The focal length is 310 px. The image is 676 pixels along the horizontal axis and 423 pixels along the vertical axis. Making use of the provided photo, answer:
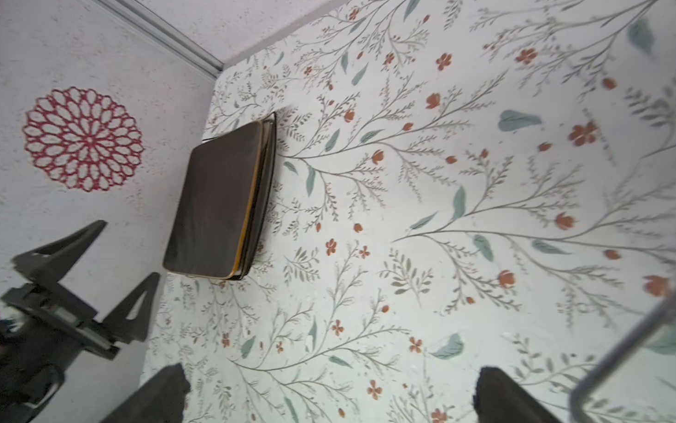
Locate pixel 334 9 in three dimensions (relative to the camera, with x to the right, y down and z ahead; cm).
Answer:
(-0.6, -28.3, 46.1)

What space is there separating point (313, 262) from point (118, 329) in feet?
0.771

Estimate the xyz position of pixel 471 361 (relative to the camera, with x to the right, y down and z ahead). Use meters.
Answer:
(0.099, 0.104, 0.231)

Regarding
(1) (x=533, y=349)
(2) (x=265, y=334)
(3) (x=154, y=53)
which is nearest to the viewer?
(1) (x=533, y=349)

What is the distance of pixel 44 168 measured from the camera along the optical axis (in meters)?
0.497

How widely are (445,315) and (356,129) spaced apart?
21.2 cm

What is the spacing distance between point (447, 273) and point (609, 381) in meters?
0.110

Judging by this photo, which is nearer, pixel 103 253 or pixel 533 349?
pixel 533 349

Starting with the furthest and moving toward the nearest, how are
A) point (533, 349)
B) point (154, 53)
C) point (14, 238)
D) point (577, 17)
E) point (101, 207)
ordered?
1. point (154, 53)
2. point (101, 207)
3. point (14, 238)
4. point (577, 17)
5. point (533, 349)

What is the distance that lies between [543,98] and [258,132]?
32.2cm

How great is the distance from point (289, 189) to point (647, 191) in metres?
0.338

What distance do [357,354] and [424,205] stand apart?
0.471ft

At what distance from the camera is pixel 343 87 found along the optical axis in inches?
15.59

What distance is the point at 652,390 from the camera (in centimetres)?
17.3

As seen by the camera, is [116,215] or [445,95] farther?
[116,215]

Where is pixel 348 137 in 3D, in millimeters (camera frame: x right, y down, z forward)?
(13, -82, 368)

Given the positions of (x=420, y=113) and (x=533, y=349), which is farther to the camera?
(x=420, y=113)

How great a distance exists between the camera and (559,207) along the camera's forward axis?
22.0 cm

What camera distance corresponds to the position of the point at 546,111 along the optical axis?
0.241 meters

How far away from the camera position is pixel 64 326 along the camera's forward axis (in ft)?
0.951

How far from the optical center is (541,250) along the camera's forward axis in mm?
221

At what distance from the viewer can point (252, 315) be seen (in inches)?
15.74

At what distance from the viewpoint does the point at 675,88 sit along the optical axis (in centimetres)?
19.8
